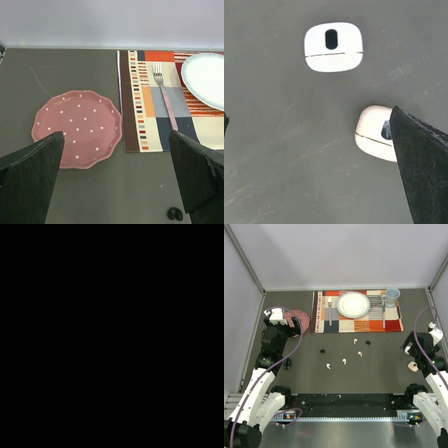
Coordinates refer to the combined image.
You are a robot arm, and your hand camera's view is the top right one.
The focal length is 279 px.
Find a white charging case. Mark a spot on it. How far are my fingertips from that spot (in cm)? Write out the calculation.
Where the fingertips would meet: at (307, 113), depth ≈ 14.9 cm
White charging case: at (333, 47), depth ≈ 24.8 cm
Ahead = object depth - fingertip depth = 24.8 - 14.9 = 9.9 cm
Right of the fingertips ≈ 2.1 cm
Down from the fingertips ≈ -4.5 cm
Distance = √(ahead² + right² + down²) = √(9.9² + 2.1² + (-4.5)²) = 11.1 cm
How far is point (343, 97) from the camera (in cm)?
27.1
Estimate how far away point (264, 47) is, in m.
0.285
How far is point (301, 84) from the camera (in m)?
0.278
